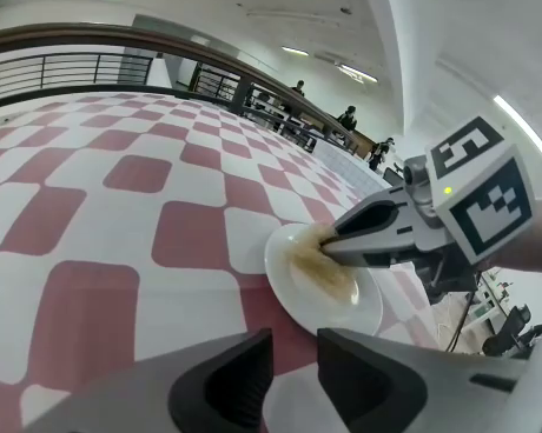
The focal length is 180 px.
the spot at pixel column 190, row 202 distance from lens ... 18.8 centimeters
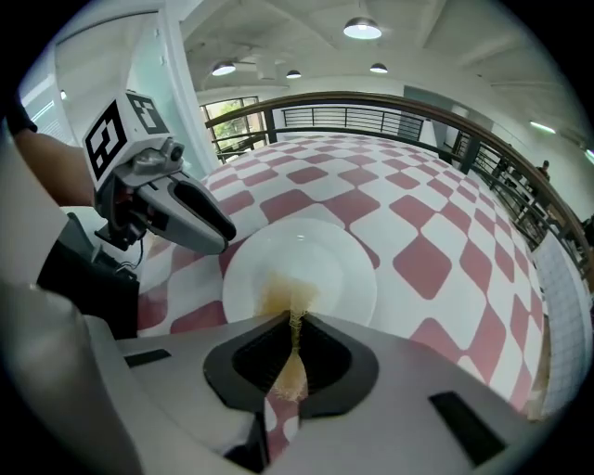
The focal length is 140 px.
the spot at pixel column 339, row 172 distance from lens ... 29.1 centimeters
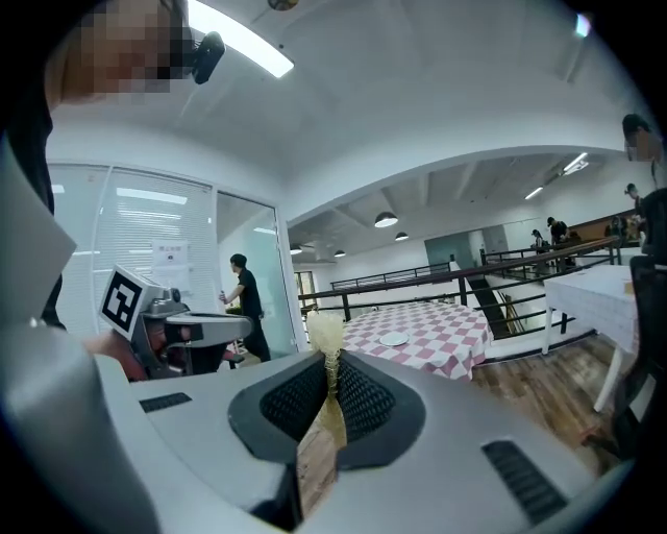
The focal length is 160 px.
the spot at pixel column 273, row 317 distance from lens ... 182.5 centimeters
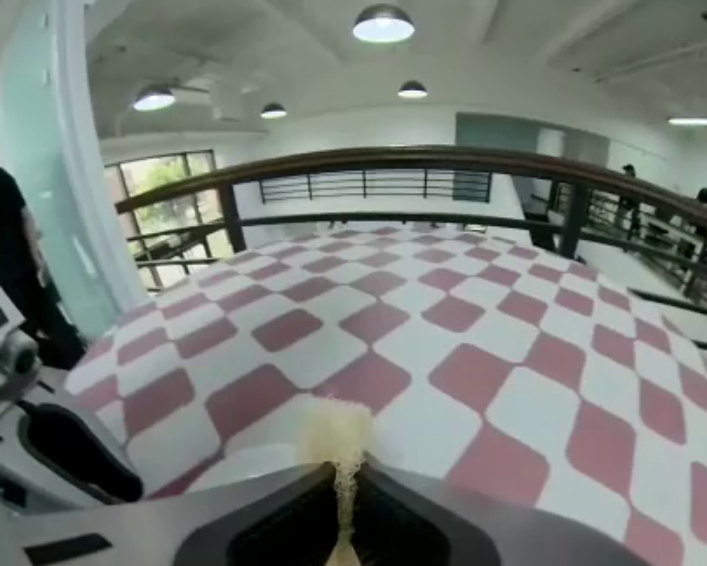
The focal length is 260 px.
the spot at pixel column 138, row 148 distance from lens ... 310.3 centimeters
